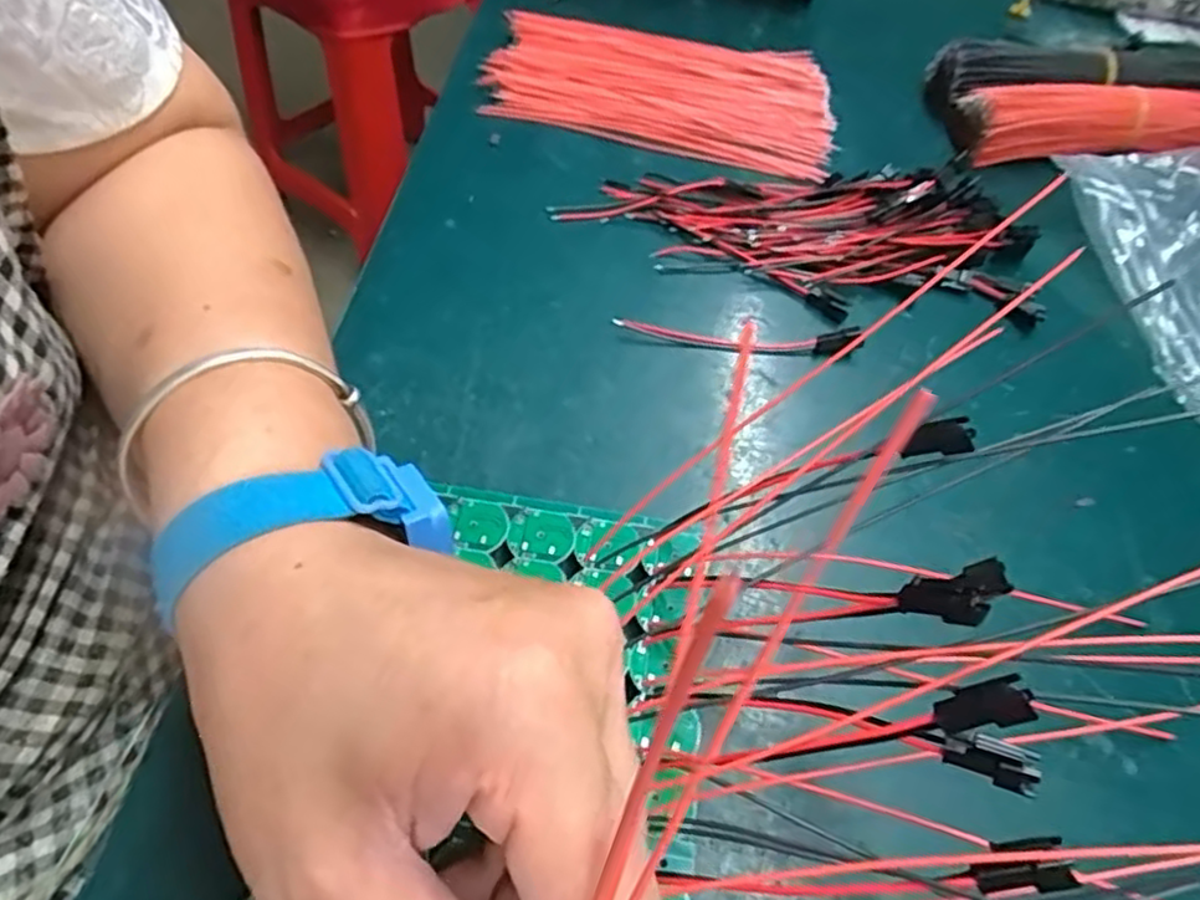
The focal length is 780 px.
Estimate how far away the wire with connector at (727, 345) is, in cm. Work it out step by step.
Edges: (614, 324), (861, 334)
Physical span ≈ 10.3 cm
Span in the image = sqrt((861 - 614)^2 + (334 - 324)^2) = 247 px
Depth = focal length * physical span / span in the image = 780 * 10.3 / 247 = 32.5 cm
